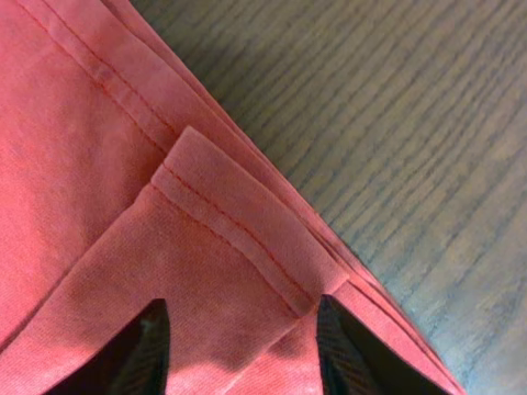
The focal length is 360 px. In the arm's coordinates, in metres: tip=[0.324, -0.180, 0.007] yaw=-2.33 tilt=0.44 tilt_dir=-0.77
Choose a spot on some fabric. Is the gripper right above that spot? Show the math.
Fabric: pixel (93, 201)
Spot straight below the gripper: (239, 309)
Error right in the image: about -0.047 m
Error up in the image: about 0.033 m
Image right, in the arm's axes = (cos(yaw), sin(yaw)) = (cos(-2.33), sin(-2.33)) = (-0.688, -0.725)
Image up, in the arm's axes = (-sin(yaw), cos(yaw)) = (0.725, -0.688)
Move = error right * image right + error up * image up = -0.047 * (-0.688, -0.725) + 0.033 * (0.725, -0.688) = (0.056, 0.011) m
Target = tip + move = (0.324, -0.180) + (0.056, 0.011) = (0.380, -0.169) m
Distance to move = sqrt(0.056^2 + 0.011^2) = 0.057 m
Lined up (within 0.02 m)? 0.057 >= 0.02, so no
